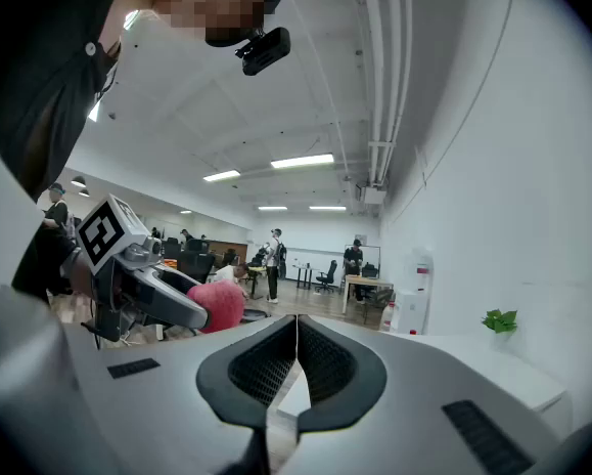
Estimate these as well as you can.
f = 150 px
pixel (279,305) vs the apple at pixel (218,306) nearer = apple at pixel (218,306)
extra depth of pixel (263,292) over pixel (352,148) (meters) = 0.95
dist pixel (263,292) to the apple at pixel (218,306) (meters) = 4.19
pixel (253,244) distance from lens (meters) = 5.84
